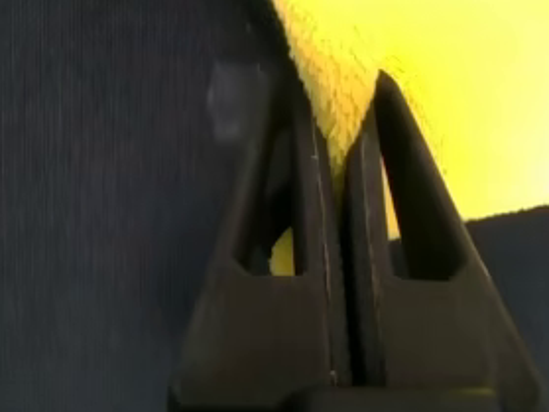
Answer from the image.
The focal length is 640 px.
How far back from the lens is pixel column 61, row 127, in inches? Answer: ~7.8 in
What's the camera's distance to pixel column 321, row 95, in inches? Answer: ~4.5 in
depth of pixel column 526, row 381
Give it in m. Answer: ~0.084 m
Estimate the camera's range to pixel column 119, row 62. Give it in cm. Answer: ~20.0 cm
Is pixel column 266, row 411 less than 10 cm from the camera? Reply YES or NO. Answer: YES
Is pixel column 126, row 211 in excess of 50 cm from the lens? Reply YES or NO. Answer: NO
